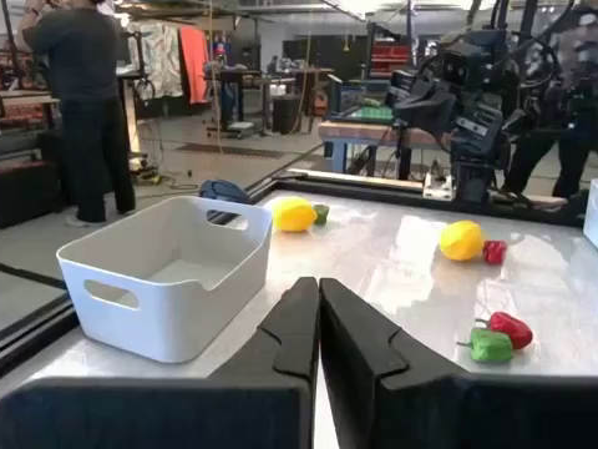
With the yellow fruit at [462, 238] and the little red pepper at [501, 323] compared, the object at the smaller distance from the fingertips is the little red pepper.
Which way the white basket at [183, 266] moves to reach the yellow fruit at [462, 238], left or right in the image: right.
